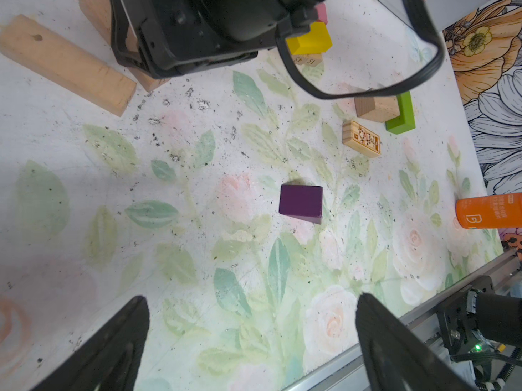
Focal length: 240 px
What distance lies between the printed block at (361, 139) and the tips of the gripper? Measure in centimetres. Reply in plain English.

Straight-line range from the fingertips to the printed block at (361, 139): 27.8 centimeters.

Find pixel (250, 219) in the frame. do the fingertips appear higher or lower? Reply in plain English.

The fingertips are lower in the frame.

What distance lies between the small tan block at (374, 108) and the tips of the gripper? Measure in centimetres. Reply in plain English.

Straight-line range from the fingertips to the small tan block at (374, 108): 31.2 centimeters.

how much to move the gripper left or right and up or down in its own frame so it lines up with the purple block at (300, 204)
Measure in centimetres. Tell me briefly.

Shift 4.8 centimeters to the right and 4.5 centimeters down.

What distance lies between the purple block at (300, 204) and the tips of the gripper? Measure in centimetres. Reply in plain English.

Straight-line range from the fingertips to the purple block at (300, 204): 15.4 centimeters.

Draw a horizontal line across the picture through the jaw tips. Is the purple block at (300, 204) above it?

Yes.

